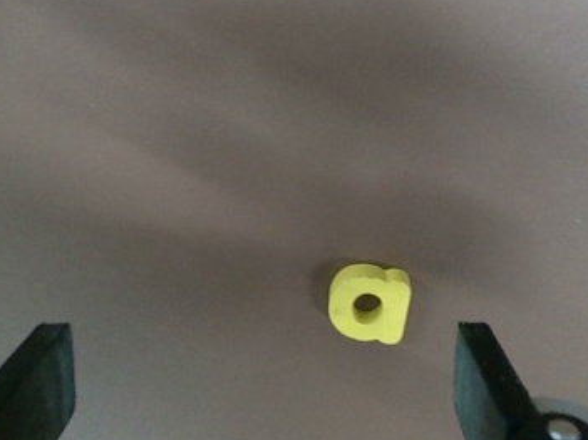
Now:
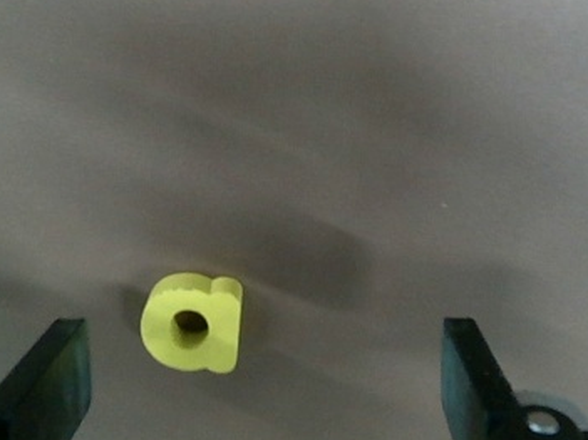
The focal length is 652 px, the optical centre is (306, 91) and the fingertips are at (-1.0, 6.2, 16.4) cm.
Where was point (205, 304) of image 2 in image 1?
[381, 289]
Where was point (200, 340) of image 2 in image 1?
[375, 316]
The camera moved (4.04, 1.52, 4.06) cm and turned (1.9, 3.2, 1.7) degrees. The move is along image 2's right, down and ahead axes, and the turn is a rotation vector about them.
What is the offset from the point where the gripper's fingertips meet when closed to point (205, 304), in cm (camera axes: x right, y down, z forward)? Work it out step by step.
In image 1: (381, 289)
Lens distortion: small
With the camera's turn undone = (381, 289) rotated by (-1.9, -3.2, -1.7) degrees = (351, 310)
Shift in x = 351 − 205 = 146 px
Pixels from centre = 351 − 306 = 45 px
Depth = (focal length × move right − pixels from centre × move ahead) ÷ shift = (652 × 4.04 − 45 × 4.06) ÷ 146 = (2634.08 − 182.7) ÷ 146 = 2451.38 ÷ 146 = 16.8 cm
Right of the camera = (x − centre x) × depth ÷ focal length = (205 − 306) × 16.8 ÷ 652 = -2.6 cm
Down from the camera = (y − centre y) × depth ÷ focal length = (304 − 91) × 16.8 ÷ 652 = 5.5 cm
From the fingertips = (right, down, depth) − fingertips = (-2.6, 5.5, 16.8) − (-1.0, 6.2, 16.4) = (-1.6, -0.7, 0.4) cm
Would closing now pinch that exact spot? yes
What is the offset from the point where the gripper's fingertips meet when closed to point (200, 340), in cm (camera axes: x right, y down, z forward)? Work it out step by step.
In image 1: (375, 316)
Lens distortion: small
With the camera's turn undone = (375, 316) rotated by (-1.9, -3.2, -1.7) degrees = (346, 338)
Shift in x = 346 − 200 = 146 px
Pixels from centre = 346 − 306 = 40 px
Depth = (focal length × move right − pixels from centre × move ahead) ÷ shift = (652 × 4.04 − 40 × 4.06) ÷ 146 = (2634.08 − 162.4) ÷ 146 = 2471.68 ÷ 146 = 16.9 cm
Right of the camera = (x − centre x) × depth ÷ focal length = (200 − 306) × 16.9 ÷ 652 = -2.7 cm
Down from the camera = (y − centre y) × depth ÷ focal length = (340 − 91) × 16.9 ÷ 652 = 6.5 cm
From the fingertips = (right, down, depth) − fingertips = (-2.7, 6.5, 16.9) − (-1.0, 6.2, 16.4) = (-1.7, 0.3, 0.5) cm
Would closing now pinch that exact spot? yes
